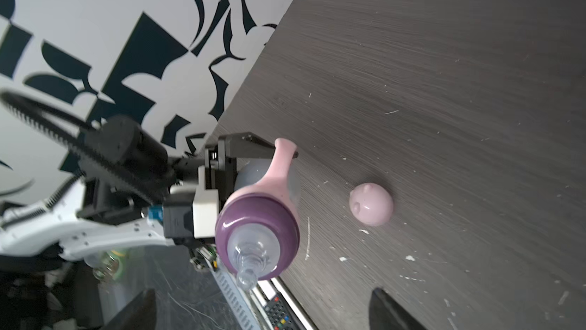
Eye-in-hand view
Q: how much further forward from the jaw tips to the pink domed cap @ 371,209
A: 24.8 cm.
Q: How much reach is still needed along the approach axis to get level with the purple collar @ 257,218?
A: 7.0 cm.
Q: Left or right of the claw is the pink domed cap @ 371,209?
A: Right.
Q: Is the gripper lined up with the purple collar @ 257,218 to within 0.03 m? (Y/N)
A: Y.
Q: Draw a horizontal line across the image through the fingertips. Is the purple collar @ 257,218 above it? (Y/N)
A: Y.
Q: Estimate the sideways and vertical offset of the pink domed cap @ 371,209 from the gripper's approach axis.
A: 16.7 cm right and 14.1 cm down.
